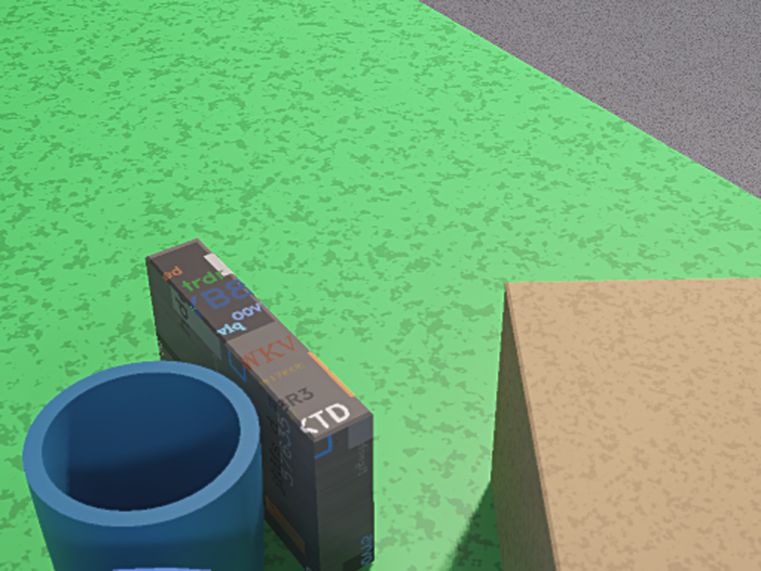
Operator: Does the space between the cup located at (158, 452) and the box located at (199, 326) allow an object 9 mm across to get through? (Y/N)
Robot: N
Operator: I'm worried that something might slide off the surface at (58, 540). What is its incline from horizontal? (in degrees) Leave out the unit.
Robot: 88
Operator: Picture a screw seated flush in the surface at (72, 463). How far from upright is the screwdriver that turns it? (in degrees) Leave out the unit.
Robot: 88
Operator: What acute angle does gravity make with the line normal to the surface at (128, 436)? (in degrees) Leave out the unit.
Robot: 88
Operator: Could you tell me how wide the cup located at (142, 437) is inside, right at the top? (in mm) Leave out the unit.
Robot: 49
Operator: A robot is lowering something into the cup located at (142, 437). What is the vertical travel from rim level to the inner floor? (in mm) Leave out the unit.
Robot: 55
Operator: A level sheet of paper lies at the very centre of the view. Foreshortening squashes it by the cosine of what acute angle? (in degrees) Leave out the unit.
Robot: 53
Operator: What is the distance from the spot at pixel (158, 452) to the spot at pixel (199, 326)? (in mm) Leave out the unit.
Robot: 37
